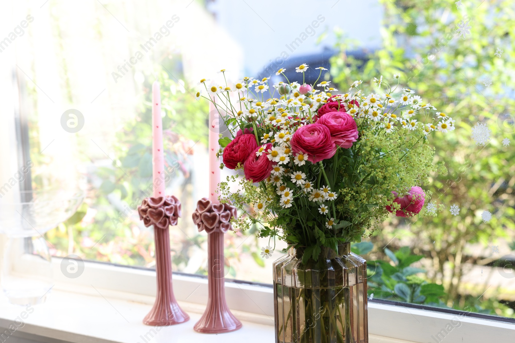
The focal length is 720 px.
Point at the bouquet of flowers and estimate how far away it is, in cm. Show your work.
Position in the image: (323, 156)
Opposite edges: (218, 155), (431, 156)
Span in pixels = √((431 − 218)² + (156 − 155)²) = 213 px
Actual span ≈ 31.7 cm
Depth = focal length × actual span ÷ span in pixels = 720 × 31.7 ÷ 213 = 107.2 cm
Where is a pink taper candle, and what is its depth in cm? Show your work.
Position in the image: (157, 142)
Opposite edges: (155, 81), (159, 196)
Span in pixels = √((159 − 155)² + (196 − 81)²) = 115 px
Actual span ≈ 21.6 cm
Depth = focal length × actual span ÷ span in pixels = 720 × 21.6 ÷ 115 = 135.2 cm
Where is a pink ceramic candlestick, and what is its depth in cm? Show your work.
Position in the image: (215, 249)
Opposite edges: (209, 200), (218, 331)
Span in pixels = √((218 − 209)² + (331 − 200)²) = 131 px
Actual span ≈ 24.1 cm
Depth = focal length × actual span ÷ span in pixels = 720 × 24.1 ÷ 131 = 132.5 cm
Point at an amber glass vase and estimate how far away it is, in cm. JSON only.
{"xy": [321, 309], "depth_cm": 109.5}
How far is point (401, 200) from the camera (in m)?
1.08
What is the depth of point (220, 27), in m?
1.43
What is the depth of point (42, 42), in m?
1.61
